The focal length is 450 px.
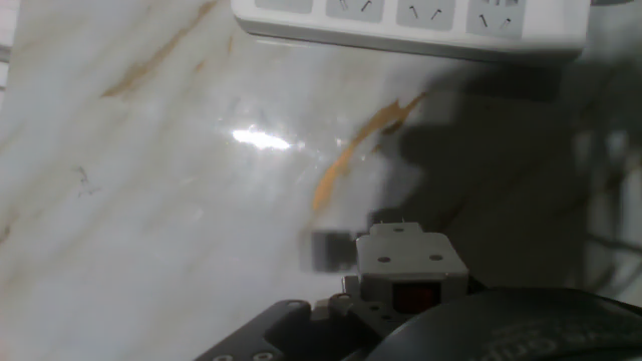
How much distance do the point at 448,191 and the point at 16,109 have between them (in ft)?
0.964

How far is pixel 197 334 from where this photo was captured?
12.36 inches

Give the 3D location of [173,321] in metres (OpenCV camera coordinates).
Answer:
(-0.106, 0.095, 0.313)

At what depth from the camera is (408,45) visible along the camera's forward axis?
283 millimetres

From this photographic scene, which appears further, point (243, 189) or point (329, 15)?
point (243, 189)

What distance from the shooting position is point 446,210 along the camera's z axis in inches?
12.31

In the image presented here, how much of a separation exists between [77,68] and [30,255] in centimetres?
12.9

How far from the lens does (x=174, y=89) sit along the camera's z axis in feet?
0.989

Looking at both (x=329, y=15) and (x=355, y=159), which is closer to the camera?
(x=329, y=15)

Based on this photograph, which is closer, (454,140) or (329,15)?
(329,15)

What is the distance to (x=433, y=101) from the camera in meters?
0.307

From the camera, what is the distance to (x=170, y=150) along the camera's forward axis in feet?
0.999

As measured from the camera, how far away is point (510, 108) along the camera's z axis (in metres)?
0.308

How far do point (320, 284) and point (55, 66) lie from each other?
228 millimetres

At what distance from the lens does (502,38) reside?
0.273 m

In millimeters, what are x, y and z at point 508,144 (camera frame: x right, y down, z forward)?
(123, -26, 310)

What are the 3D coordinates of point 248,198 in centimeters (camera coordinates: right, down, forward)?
(-5.4, 1.1, 30.8)

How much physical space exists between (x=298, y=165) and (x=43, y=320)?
0.667ft

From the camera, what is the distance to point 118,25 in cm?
29.8

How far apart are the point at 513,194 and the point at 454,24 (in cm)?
12.2

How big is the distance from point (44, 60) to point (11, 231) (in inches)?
4.56
